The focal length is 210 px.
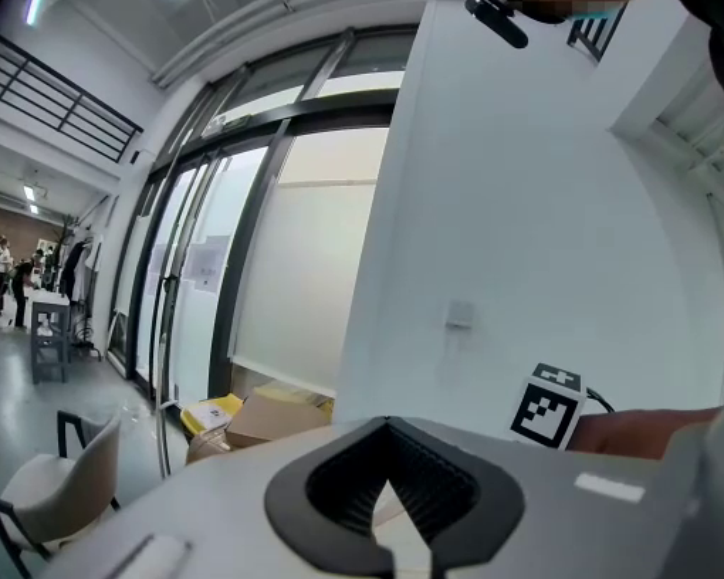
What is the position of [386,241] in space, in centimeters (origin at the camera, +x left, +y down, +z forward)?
(-8.5, -16.8, 74.6)

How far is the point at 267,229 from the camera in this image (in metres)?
1.418

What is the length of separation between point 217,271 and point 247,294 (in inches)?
13.23

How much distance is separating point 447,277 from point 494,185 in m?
0.426

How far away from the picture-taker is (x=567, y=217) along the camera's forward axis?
601 millimetres

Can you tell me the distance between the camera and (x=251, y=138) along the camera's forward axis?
1615mm

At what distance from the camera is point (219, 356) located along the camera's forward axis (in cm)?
129.1

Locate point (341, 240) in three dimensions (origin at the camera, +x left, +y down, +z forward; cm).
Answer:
(11.8, -27.8, 122.1)

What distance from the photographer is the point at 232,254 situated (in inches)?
54.56

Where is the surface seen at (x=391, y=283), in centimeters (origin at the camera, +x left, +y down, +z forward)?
(-9.8, -2.3, 72.3)

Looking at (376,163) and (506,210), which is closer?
(506,210)

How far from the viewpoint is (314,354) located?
1147mm

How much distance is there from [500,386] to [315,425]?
2.026ft

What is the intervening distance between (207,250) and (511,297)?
1952mm

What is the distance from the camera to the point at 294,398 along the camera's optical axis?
4.098 ft

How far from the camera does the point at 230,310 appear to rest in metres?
1.321

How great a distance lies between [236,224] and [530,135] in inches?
71.99

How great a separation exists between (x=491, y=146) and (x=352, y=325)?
0.927 m

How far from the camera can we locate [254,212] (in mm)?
1416

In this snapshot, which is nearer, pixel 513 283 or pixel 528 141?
pixel 513 283

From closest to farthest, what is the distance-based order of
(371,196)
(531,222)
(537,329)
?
(537,329) → (531,222) → (371,196)

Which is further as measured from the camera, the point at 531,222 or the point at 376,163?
the point at 376,163

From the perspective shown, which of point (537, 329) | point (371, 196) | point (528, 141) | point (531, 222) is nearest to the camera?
point (537, 329)
